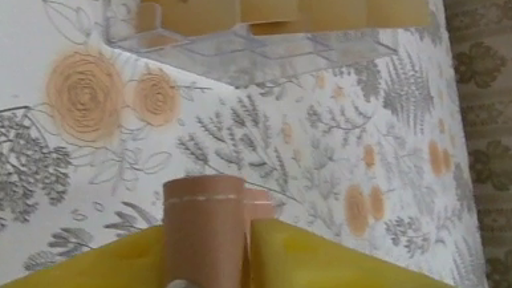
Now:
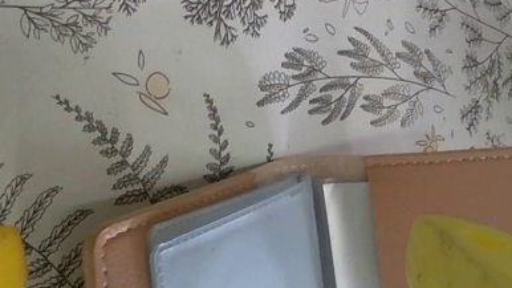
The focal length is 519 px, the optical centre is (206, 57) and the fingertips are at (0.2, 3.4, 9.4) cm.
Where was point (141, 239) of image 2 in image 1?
out of view
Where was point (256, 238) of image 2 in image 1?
out of view
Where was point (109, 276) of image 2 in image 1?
out of view
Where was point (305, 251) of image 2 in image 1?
out of view
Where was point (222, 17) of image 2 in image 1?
out of view
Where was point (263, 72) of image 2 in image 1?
[29, 253]
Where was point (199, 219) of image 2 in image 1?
out of view
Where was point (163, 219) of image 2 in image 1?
out of view
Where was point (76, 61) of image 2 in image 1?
out of view
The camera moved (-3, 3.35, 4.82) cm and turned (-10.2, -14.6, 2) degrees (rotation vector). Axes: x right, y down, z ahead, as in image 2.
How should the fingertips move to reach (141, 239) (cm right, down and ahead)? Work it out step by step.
In image 1: out of view, so can't triangulate
Estimated depth ≈ 11.0 cm
Right of the camera = (x - centre x) * depth / focal length = (141 - 206) * 11.0 / 519 = -1.4 cm
Down from the camera = (y - centre y) * depth / focal length = (239 - 57) * 11.0 / 519 = 3.9 cm
From the fingertips = (right, down, depth) - fingertips = (-1.4, 3.9, 11.0) - (0.2, 3.4, 9.4) = (-1.6, 0.5, 1.6) cm
Between the fingers? maybe
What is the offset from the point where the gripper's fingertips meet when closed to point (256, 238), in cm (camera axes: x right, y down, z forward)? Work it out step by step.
In image 1: out of view, so can't triangulate
Estimated depth ≈ 13.1 cm
Right of the camera = (x - centre x) * depth / focal length = (256 - 206) * 13.1 / 519 = 1.3 cm
Down from the camera = (y - centre y) * depth / focal length = (238 - 57) * 13.1 / 519 = 4.6 cm
From the fingertips = (right, down, depth) - fingertips = (1.3, 4.6, 13.1) - (0.2, 3.4, 9.4) = (1.1, 1.2, 3.7) cm
Between the fingers? no
